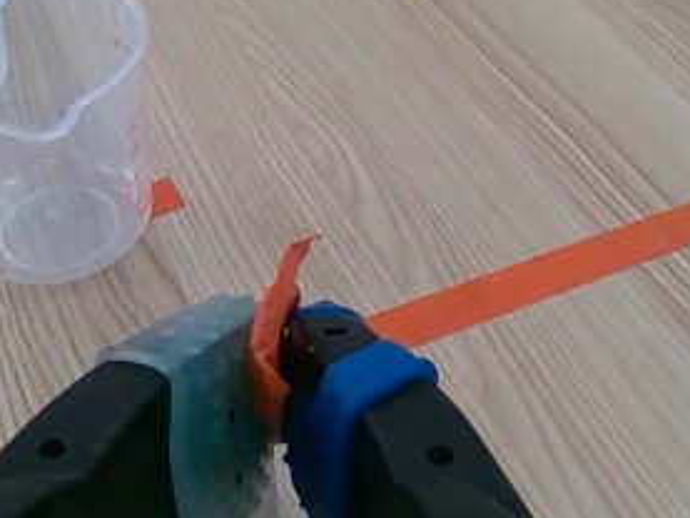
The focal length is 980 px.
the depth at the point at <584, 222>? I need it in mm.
389 mm.
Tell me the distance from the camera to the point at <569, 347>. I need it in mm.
It's about 347 mm away.
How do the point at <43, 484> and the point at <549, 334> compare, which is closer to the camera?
It looks like the point at <43, 484> is nearer.
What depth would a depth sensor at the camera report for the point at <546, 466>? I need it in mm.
About 313 mm from the camera.
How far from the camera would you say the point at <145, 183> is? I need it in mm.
That's 362 mm.
